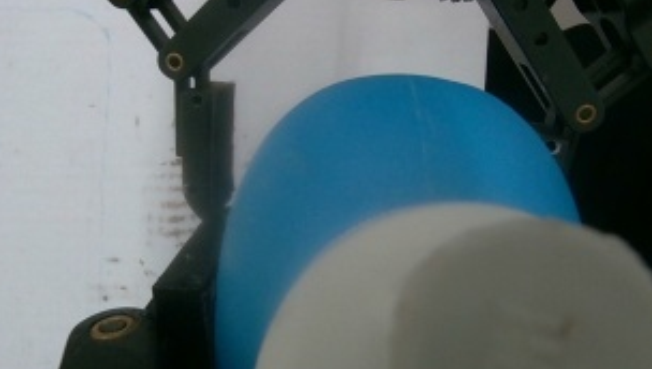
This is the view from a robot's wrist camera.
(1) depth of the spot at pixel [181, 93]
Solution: Somewhere near 13.9 centimeters.
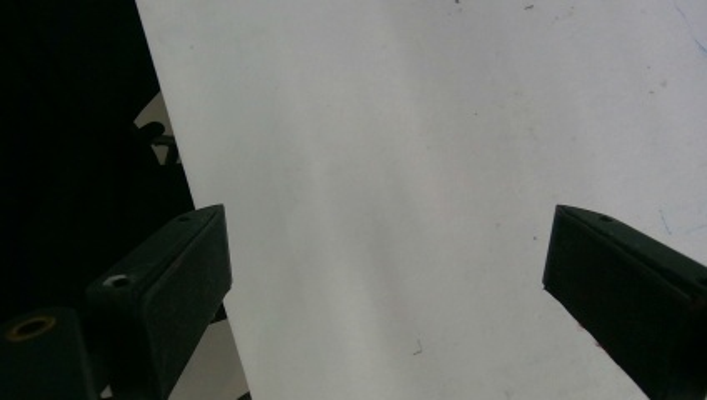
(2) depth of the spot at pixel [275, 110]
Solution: Somewhere near 21.7 centimeters.
